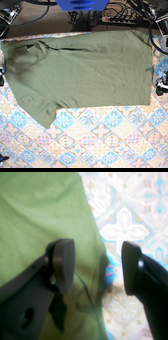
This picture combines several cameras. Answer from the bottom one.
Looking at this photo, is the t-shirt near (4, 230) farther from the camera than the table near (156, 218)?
yes
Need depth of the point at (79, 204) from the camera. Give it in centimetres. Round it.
about 23 cm
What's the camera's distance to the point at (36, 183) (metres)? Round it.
about 0.24 m
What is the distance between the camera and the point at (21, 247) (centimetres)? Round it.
about 24 cm
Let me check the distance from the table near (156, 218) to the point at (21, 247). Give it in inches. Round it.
about 10 in
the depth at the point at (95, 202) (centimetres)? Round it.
about 23 cm
